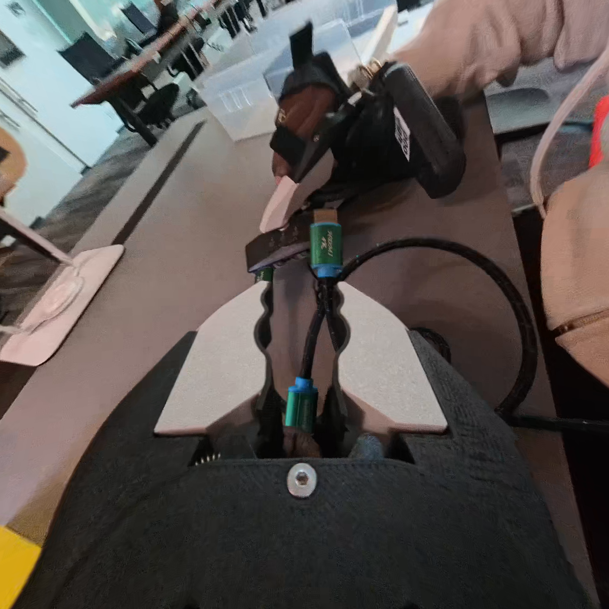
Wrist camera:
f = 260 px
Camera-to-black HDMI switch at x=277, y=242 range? 244 mm
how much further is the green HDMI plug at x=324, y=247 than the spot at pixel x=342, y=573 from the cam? 113 mm
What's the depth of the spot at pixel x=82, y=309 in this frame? 396 mm
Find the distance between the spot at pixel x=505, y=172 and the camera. 1136 mm
